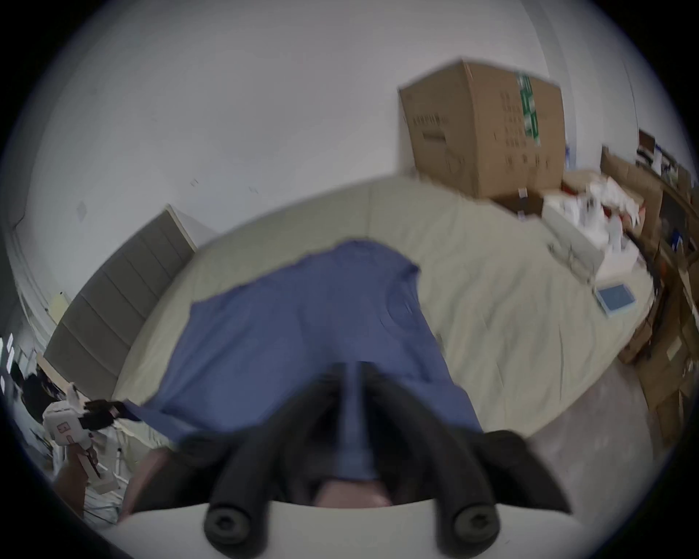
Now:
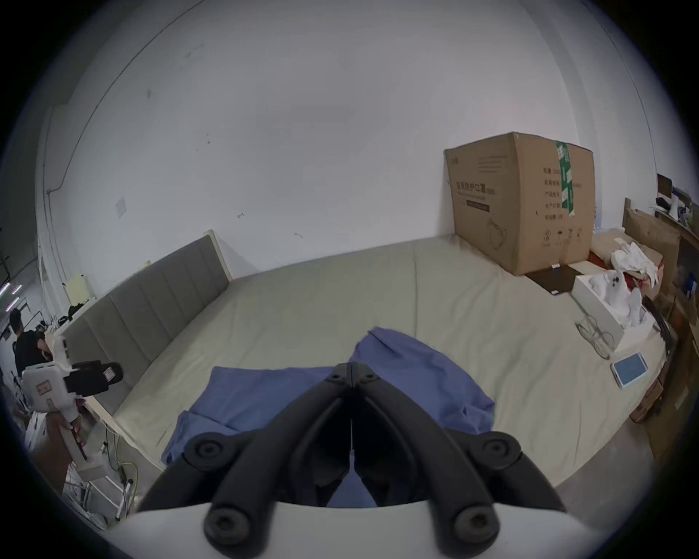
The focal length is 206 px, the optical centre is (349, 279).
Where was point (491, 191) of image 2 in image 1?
[446, 121]
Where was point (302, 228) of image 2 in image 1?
[256, 182]
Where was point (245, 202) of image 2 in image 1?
[197, 168]
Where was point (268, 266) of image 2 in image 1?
[229, 228]
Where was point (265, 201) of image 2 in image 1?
[216, 163]
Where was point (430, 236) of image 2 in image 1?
[389, 173]
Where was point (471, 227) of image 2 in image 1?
[430, 159]
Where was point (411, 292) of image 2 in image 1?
[362, 224]
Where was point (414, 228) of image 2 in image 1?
[372, 167]
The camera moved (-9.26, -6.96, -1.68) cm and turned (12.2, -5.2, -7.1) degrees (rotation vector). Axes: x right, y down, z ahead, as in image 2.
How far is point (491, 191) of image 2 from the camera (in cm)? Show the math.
In image 1: (446, 121)
Lens distortion: too large to triangulate
Depth by eye ≈ 63.8 cm
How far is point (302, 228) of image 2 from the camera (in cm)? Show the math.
In image 1: (256, 182)
Lens distortion: too large to triangulate
Depth by eye ≈ 116.6 cm
